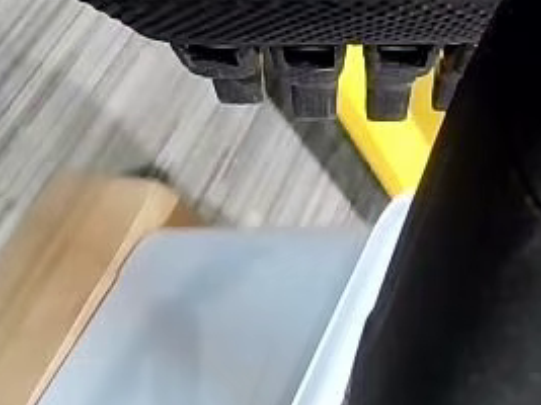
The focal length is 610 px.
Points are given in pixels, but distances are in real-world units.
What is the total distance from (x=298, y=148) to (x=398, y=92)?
101.7cm

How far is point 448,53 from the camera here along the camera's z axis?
13.2cm

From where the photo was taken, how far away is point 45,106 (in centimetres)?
78.6

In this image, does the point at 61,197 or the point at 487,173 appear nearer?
the point at 487,173

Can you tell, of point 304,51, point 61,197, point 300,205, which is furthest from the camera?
point 300,205

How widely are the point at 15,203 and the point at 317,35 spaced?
2.425ft

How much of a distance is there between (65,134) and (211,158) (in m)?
0.25

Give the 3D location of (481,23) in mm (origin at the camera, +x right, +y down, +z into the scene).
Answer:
(31, -26, 85)

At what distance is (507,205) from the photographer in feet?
0.18

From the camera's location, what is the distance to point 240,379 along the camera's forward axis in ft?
1.46

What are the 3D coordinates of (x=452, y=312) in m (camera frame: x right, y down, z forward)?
(0.019, 0.012, 0.062)

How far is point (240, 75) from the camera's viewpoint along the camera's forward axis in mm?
147

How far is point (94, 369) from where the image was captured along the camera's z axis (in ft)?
1.80

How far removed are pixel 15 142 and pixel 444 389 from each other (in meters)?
0.77

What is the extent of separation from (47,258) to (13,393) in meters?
0.14

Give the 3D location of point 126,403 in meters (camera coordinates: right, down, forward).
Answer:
(-0.107, 0.153, 0.506)

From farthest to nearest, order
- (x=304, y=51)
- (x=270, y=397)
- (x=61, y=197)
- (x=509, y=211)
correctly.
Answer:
(x=61, y=197), (x=270, y=397), (x=304, y=51), (x=509, y=211)

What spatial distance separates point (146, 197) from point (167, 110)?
313mm

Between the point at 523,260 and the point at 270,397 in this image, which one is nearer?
the point at 523,260

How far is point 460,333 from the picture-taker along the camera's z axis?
62mm

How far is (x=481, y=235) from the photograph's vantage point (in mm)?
58

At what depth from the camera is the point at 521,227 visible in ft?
0.18

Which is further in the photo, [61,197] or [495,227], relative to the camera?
[61,197]
